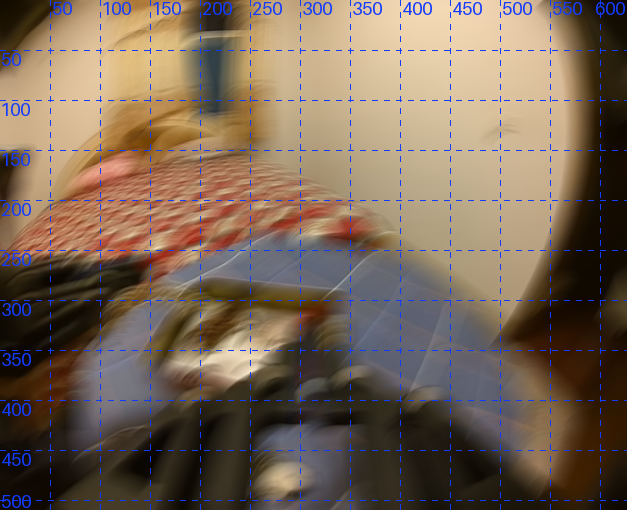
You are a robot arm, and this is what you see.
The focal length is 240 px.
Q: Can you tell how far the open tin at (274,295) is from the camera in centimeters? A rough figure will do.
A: 32 centimetres
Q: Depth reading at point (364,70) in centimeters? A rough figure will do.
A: 132 centimetres
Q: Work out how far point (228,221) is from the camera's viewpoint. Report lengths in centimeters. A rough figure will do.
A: 58 centimetres
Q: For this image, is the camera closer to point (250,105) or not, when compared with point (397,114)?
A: no
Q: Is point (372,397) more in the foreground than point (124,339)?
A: yes
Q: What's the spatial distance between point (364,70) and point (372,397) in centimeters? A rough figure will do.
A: 203 centimetres
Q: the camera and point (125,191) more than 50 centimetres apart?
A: yes
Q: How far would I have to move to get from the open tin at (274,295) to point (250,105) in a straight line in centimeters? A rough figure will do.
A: 226 centimetres
